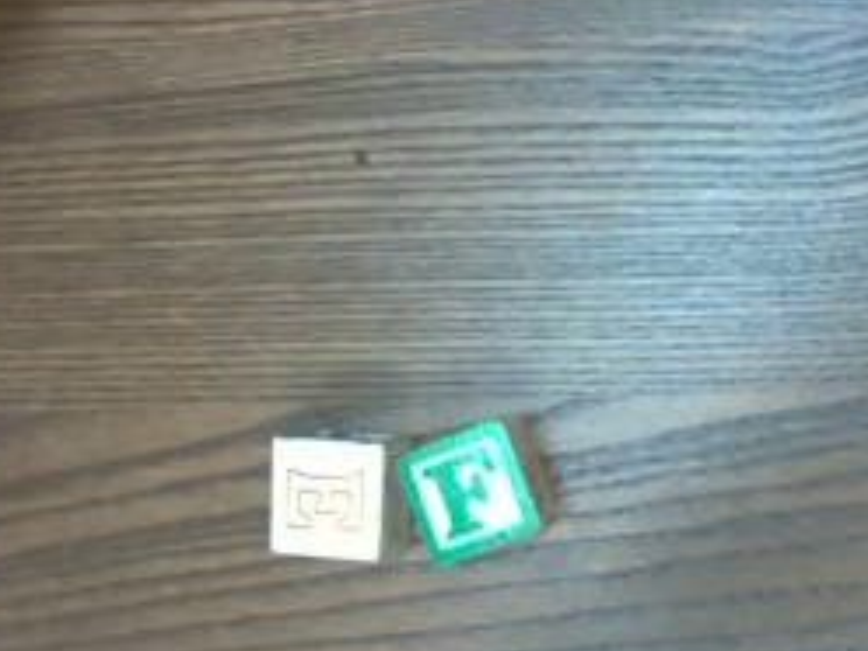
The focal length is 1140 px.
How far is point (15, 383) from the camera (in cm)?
33.8
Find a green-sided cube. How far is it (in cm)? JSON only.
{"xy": [477, 498], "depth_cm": 28.4}
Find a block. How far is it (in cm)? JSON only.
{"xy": [337, 502], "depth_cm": 29.1}
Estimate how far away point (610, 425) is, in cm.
30.6
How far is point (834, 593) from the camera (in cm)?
30.0
